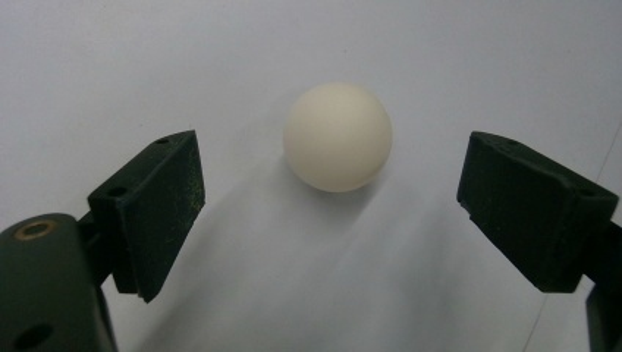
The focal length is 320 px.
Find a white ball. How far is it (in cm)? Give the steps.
Location: (338, 135)
Opposite edges: (337, 82), (337, 191)
Size in the image = 191 - 82 = 109 px
True size ≈ 3.7 cm
Depth = focal length × true size / size in the image = 320 × 3.7 / 109 = 10.9 cm
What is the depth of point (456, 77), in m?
0.171
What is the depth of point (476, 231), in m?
0.133
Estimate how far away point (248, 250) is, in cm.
11.6
